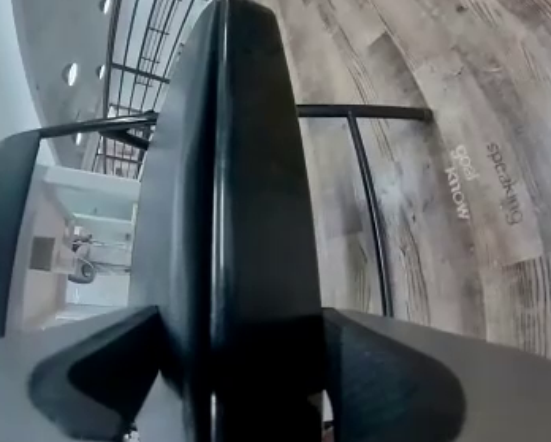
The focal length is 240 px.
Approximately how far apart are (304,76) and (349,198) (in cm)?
42.5

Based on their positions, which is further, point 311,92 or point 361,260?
point 311,92

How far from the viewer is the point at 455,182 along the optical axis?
0.346 m

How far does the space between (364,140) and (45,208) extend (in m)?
0.949

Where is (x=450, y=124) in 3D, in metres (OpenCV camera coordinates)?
(0.302, -0.153, 0.348)

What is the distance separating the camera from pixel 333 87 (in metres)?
0.570

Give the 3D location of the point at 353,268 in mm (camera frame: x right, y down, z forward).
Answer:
(162, 99, 492)

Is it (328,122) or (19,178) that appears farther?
(328,122)

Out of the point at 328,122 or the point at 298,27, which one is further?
the point at 298,27

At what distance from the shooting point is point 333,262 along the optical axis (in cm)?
54.0

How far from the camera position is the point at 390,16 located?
41.9cm

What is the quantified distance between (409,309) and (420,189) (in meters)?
0.206

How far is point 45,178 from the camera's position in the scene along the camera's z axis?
19.84 inches

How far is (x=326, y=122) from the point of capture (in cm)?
58.9

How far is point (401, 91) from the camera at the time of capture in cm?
42.0

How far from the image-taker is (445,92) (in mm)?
349

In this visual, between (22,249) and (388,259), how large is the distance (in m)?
0.900

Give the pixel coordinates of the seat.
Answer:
(233, 206)
